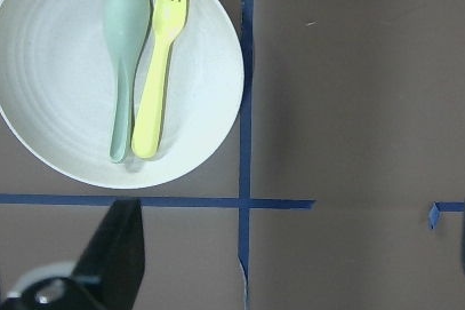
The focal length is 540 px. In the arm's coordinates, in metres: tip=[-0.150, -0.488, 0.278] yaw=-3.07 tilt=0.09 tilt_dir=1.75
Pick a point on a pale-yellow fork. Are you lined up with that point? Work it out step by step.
Pale-yellow fork: pixel (157, 76)
Where the gripper would land: (281, 25)
Gap right in the picture ≈ -0.099 m
Gap up in the picture ≈ -0.035 m
Picture right, in the arm's axes = (cos(yaw), sin(yaw)) = (cos(-3.07), sin(-3.07)) = (-0.997, -0.072)
Picture up, in the arm's axes = (-sin(yaw), cos(yaw)) = (0.072, -0.997)
Move = gap right × picture right + gap up × picture up = -0.099 × (-0.997, -0.072) + (-0.035) × (0.072, -0.997) = (0.096, 0.042) m
New position = tip + move = (-0.150, -0.488) + (0.096, 0.042) = (-0.054, -0.446) m
Length of the move = √(0.096² + 0.042²) = 0.105 m
Lined up (within 0.02 m)? 0.105 ≥ 0.02, so no
